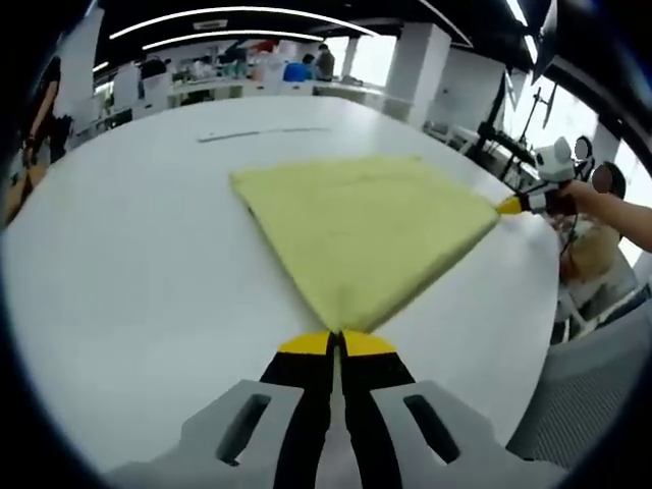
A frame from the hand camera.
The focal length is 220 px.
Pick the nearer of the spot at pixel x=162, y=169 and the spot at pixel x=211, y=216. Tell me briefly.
The spot at pixel x=211, y=216 is the nearer one.
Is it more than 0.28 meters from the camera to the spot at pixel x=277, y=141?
Yes.
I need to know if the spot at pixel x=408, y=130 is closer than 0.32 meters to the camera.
No.
